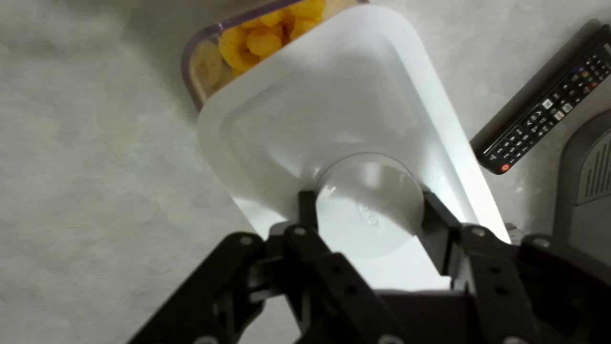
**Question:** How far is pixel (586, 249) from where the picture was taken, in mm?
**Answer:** 465

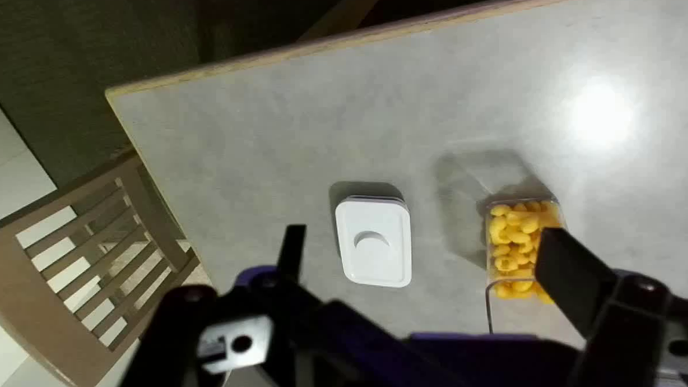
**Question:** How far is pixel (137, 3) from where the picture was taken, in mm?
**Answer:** 1507

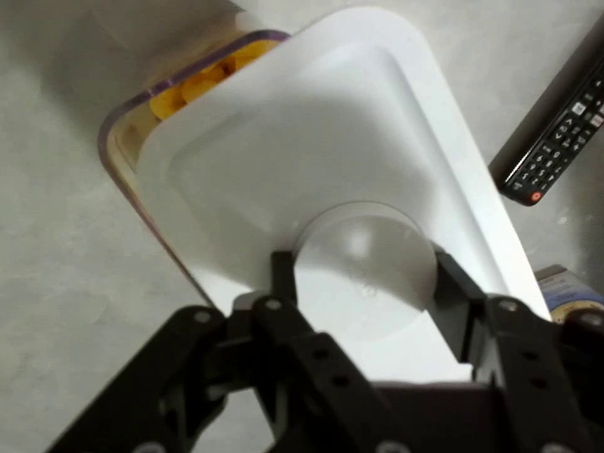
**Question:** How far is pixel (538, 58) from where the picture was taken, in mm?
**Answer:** 373

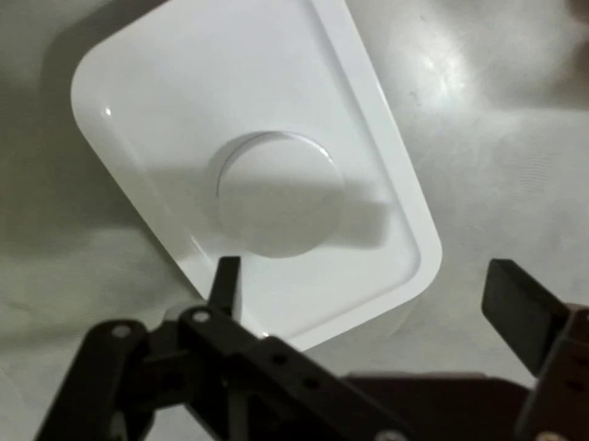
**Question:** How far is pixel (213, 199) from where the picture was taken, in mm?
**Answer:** 184

